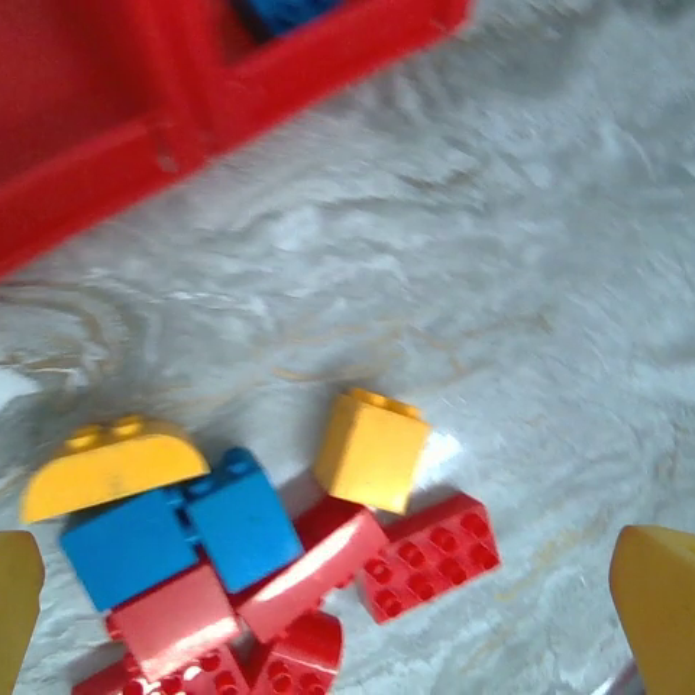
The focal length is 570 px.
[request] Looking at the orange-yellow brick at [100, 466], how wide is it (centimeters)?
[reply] 2.9 centimeters.
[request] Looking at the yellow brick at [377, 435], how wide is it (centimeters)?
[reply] 4.0 centimeters.
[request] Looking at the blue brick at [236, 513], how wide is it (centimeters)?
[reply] 3.2 centimeters.
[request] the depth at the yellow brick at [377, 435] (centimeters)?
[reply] 22.4 centimeters.
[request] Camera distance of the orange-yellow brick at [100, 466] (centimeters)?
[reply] 19.7 centimeters.
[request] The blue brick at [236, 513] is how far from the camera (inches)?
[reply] 8.3 inches.
